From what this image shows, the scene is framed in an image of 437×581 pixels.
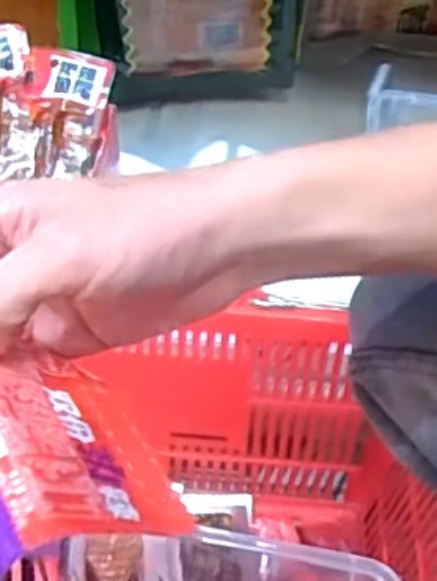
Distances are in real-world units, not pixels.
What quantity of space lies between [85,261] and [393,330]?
0.22 m

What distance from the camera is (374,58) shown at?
92.9 cm

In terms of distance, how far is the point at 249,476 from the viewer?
28.68 inches

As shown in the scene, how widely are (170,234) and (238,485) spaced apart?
485 mm

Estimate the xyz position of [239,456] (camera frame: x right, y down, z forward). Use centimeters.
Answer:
(1.6, 12.9, 68.4)

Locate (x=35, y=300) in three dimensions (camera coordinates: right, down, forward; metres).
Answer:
(-0.057, 0.003, 0.269)

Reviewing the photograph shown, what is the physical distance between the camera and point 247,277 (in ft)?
1.03

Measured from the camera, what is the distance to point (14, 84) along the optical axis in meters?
0.64

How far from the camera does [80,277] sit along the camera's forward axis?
268 millimetres

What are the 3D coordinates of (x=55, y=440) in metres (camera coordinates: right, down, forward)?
(-0.052, 0.048, 0.280)

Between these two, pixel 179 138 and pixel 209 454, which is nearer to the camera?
pixel 209 454

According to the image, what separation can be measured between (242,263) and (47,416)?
85 mm

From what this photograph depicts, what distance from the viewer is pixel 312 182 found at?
0.999ft

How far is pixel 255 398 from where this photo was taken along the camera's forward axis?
64.5 cm

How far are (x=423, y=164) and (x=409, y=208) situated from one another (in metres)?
0.02

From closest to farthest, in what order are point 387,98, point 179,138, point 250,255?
point 250,255 < point 387,98 < point 179,138

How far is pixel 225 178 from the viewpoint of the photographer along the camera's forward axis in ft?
0.97

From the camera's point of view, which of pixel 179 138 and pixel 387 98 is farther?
pixel 179 138

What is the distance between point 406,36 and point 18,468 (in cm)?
76.7

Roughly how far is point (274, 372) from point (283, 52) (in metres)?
0.35

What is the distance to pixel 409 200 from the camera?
312 millimetres

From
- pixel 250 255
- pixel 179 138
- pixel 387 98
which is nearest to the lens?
pixel 250 255
